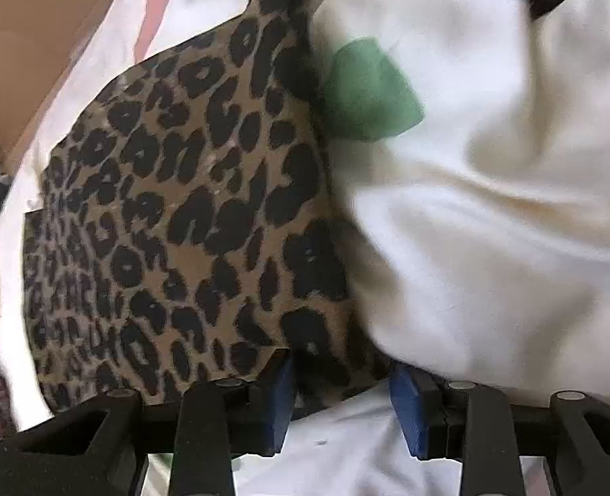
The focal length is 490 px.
What's the range from the camera to the surface at (275, 258)? Measure in centimetres. Answer: 16.1
Which of the surface at (129, 359) and the surface at (551, 39) is at the front, depth-wise? Answer: surface at (551, 39)
distance camera the surface at (222, 52)
Measure in centimetres. Answer: 20.6
For my depth test, please say which of the surface at (410, 354) and the surface at (132, 419) is the farther object. Answer: surface at (410, 354)
What's the distance to the surface at (607, 433) from the camera position? Measure in centimetres. Answer: 7.0
